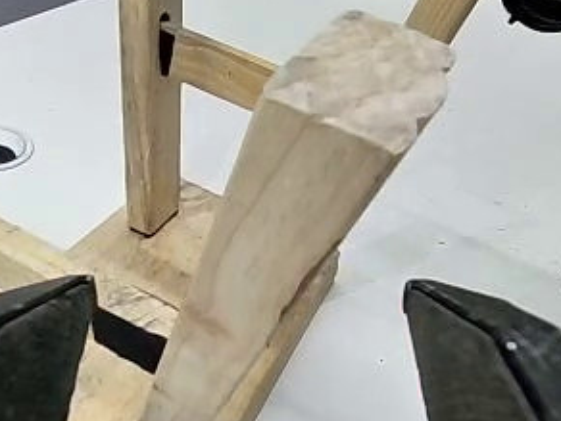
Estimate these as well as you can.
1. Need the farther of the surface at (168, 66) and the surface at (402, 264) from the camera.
The surface at (402, 264).
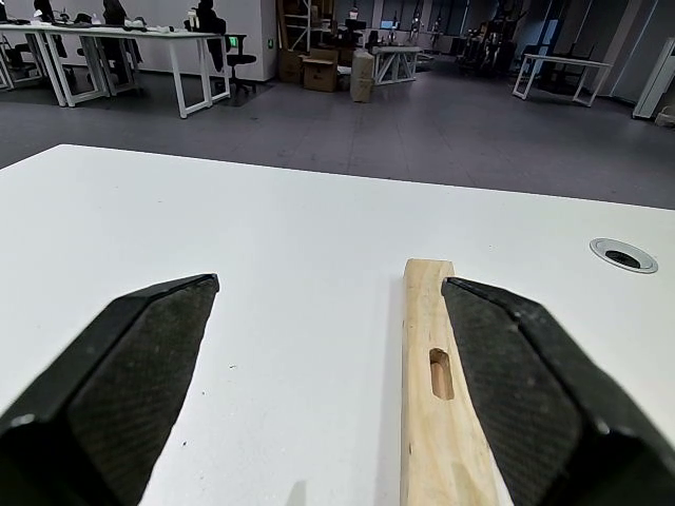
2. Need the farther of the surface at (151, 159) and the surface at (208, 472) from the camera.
The surface at (151, 159).
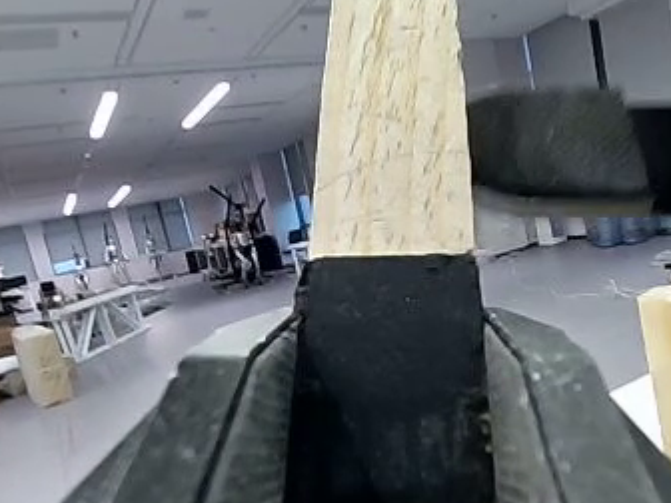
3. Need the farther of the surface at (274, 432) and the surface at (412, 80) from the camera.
The surface at (412, 80).
